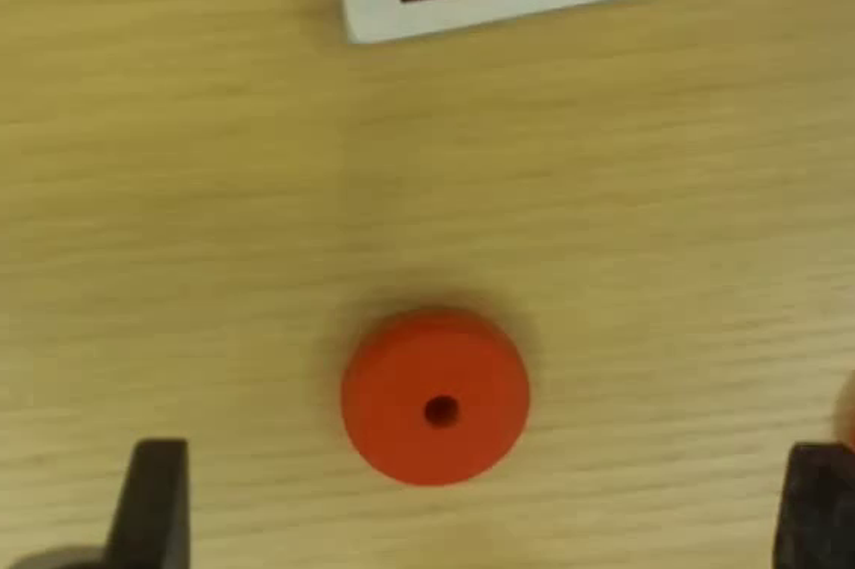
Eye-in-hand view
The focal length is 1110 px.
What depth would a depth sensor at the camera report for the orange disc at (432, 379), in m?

It's 0.213 m away.

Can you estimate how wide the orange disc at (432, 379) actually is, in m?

The orange disc at (432, 379): about 0.036 m.

